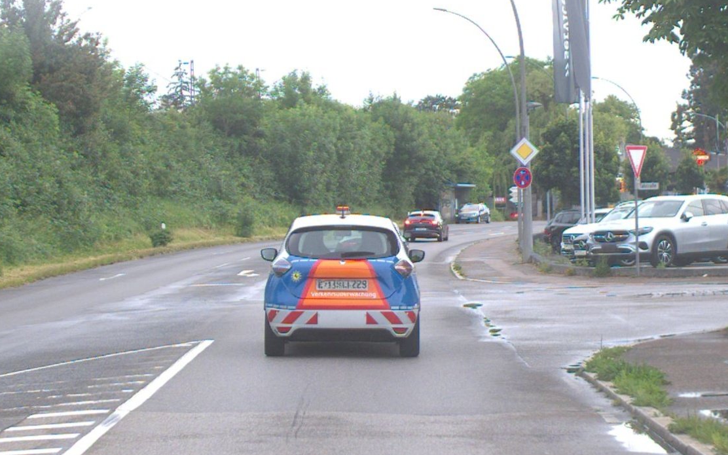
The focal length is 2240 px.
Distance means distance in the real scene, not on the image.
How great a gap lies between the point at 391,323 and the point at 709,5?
5.88 metres

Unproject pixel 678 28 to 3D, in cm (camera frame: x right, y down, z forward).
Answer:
(368, -231, 2626)

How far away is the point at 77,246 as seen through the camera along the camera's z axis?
6961 centimetres

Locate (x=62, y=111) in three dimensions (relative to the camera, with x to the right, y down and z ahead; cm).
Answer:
(-1037, -396, 7719)

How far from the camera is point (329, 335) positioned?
927 inches

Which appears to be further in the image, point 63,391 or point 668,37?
point 668,37

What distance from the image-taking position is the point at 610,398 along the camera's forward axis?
18.6 meters

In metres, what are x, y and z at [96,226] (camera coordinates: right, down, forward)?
(-8.84, -0.02, 74.16)

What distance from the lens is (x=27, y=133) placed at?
72.7 metres

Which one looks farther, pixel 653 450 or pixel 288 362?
pixel 288 362

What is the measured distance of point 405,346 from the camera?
2539 cm

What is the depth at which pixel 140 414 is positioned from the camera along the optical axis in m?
17.0

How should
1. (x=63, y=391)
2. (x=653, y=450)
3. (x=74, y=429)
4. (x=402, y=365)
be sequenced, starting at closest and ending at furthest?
(x=653, y=450) → (x=74, y=429) → (x=63, y=391) → (x=402, y=365)

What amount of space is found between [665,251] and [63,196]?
27.6m

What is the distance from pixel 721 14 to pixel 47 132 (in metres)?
51.1

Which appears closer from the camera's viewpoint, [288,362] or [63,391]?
[63,391]

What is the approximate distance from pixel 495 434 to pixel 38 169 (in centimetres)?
5692

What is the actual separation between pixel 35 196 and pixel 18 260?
10.6 meters

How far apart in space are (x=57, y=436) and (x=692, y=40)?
1681 centimetres

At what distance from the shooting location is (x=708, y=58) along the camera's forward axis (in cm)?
2626

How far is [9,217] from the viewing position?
212ft

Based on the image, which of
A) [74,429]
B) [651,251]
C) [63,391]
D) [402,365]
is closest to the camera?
[74,429]

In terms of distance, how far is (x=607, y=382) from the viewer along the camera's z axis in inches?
787
